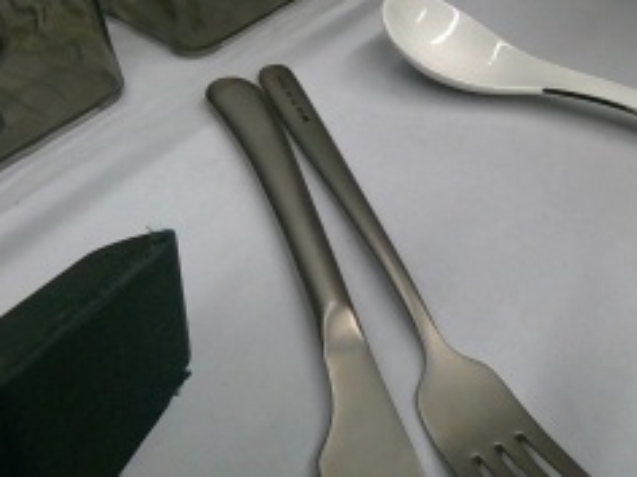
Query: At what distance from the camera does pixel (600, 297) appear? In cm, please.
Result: 15.5 cm.
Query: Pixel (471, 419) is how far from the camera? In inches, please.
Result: Somewhere near 5.3 in.
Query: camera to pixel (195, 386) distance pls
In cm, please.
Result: Around 14.5 cm.
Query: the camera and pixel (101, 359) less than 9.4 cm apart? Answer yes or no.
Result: yes
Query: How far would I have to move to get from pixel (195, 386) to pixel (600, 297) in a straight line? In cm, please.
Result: ~10.9 cm
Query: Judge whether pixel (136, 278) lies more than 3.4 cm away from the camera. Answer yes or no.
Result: yes
